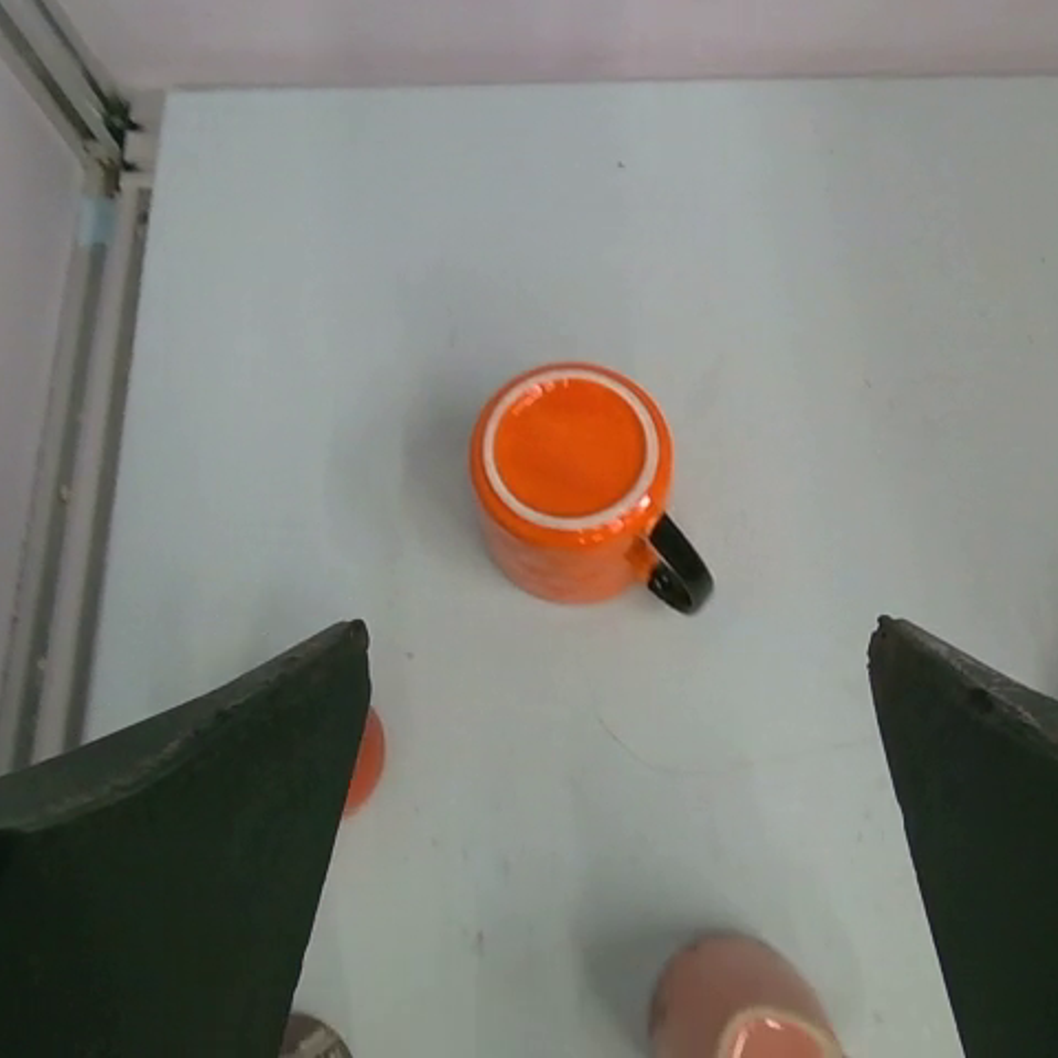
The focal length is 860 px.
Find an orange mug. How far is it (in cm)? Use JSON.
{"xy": [569, 446], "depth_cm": 34.6}
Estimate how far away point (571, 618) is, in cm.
40.7
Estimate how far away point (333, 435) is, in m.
0.429
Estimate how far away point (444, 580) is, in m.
0.409
